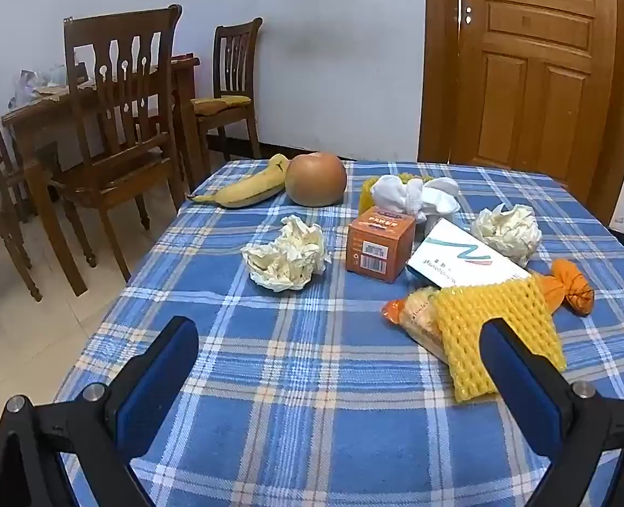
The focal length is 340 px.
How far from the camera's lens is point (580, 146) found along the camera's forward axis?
1111 mm

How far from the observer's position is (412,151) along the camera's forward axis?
1484 mm

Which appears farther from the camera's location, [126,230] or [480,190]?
[126,230]

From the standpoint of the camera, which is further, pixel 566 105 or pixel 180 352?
pixel 566 105

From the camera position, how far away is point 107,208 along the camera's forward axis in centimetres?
89.7

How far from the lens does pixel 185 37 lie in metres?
1.937

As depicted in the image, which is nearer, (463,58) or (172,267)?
(172,267)

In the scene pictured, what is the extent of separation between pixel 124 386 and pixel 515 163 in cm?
174.1

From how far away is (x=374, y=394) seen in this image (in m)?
0.190

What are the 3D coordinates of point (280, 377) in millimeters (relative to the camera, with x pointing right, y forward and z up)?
(-21, 205, -80)

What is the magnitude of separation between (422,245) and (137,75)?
38.43 inches

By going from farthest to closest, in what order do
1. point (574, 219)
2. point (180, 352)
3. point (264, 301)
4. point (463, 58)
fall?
point (463, 58) → point (574, 219) → point (264, 301) → point (180, 352)

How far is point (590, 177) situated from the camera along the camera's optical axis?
3.737 feet

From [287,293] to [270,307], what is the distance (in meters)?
0.021

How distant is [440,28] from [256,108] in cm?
120.7

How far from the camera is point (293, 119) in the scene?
5.913 feet

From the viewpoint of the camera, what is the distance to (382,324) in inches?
9.37

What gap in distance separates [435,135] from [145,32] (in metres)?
1.234

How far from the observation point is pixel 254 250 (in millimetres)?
266

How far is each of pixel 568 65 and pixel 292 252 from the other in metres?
1.565

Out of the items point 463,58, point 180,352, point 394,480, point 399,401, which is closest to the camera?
point 180,352

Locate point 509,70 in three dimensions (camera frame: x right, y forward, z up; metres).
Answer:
(0.902, 1.171, 0.830)

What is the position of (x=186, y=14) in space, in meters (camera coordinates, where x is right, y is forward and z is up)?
(-0.953, 1.825, 1.673)
